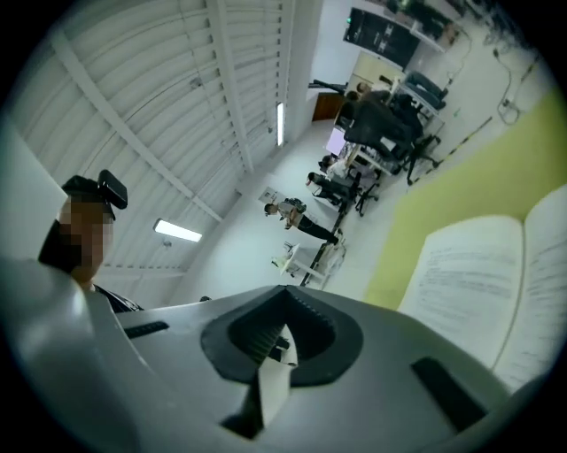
| pixel 291,172 depth (from camera) | 3.83 meters |
| less depth (pixel 361,138 vs pixel 229,218) | Pixel 361,138 |
| farther of pixel 299,109 and pixel 202,170 | Pixel 299,109 |
| pixel 339,154 depth estimate | 2.78 meters |
| depth to pixel 396,184 | 1.61 meters |
